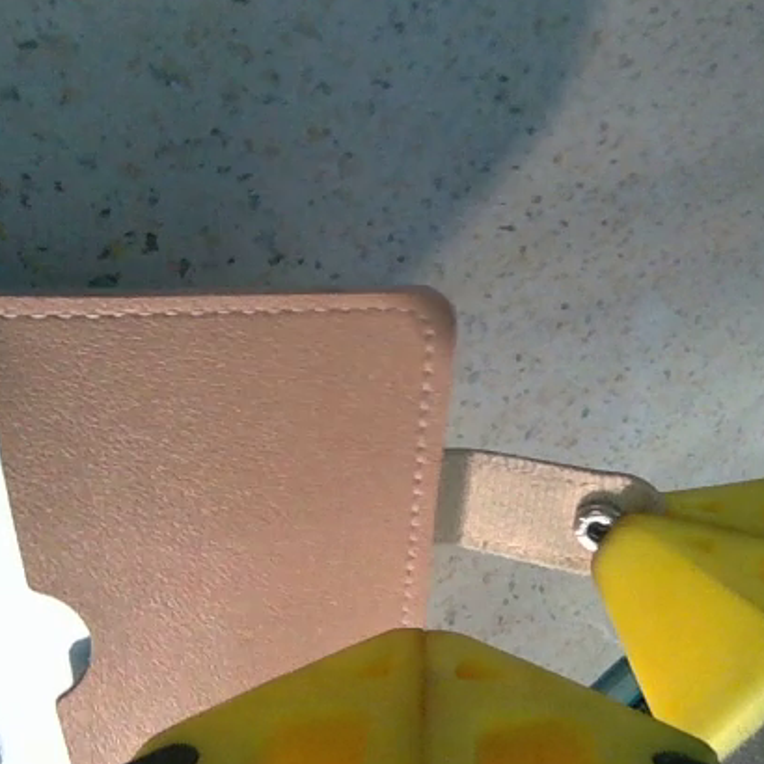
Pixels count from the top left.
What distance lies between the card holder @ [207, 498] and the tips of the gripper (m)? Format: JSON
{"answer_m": 0.037}

